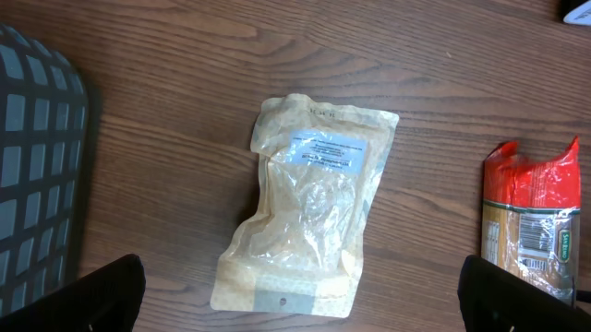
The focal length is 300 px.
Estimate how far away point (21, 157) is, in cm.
19.9
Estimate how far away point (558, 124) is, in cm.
32.3
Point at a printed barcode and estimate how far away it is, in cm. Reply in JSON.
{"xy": [536, 224], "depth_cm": 29.3}
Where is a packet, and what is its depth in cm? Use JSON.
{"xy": [290, 264], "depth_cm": 29.4}
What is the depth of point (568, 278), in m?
0.30
